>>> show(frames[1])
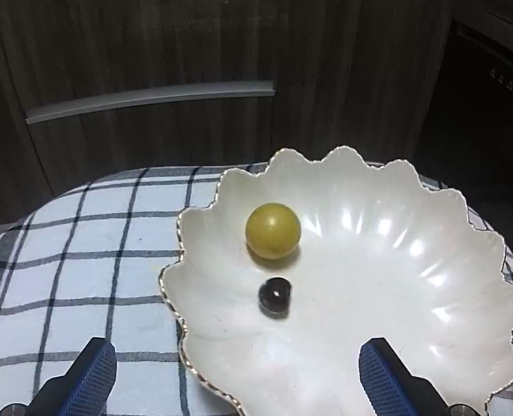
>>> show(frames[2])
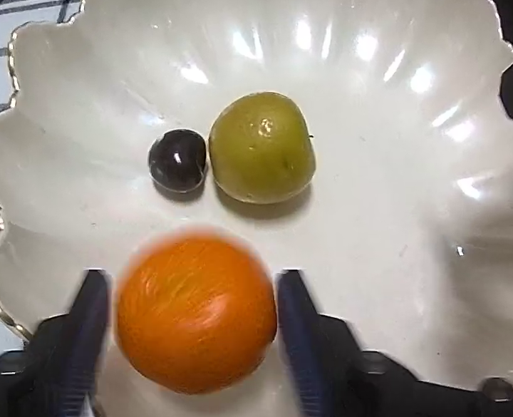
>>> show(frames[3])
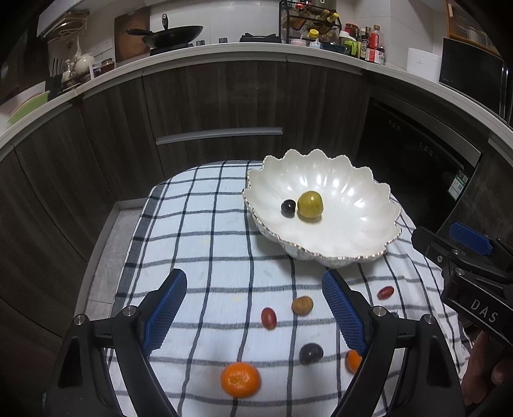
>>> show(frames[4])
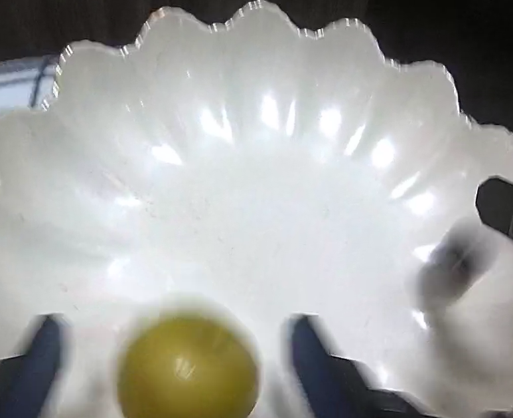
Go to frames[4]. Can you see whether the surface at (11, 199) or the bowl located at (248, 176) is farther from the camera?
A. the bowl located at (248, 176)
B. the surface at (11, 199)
A

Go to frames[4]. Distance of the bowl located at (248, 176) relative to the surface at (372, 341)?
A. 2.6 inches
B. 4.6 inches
B

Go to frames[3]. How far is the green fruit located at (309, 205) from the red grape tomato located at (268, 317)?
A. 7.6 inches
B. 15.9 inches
A

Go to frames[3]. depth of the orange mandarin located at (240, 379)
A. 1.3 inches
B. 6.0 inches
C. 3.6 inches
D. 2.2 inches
B

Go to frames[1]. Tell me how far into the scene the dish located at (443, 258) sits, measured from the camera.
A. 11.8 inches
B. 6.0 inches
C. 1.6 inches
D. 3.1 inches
A

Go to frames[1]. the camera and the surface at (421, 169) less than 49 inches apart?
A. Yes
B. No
A

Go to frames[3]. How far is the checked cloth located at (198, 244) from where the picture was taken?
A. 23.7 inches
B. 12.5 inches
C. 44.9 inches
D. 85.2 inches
B

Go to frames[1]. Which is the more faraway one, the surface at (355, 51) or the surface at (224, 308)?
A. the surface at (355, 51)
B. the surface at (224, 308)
A

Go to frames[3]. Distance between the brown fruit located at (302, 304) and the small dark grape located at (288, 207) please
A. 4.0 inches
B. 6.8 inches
B

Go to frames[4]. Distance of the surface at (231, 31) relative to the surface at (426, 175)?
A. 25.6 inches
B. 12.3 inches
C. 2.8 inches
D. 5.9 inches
D

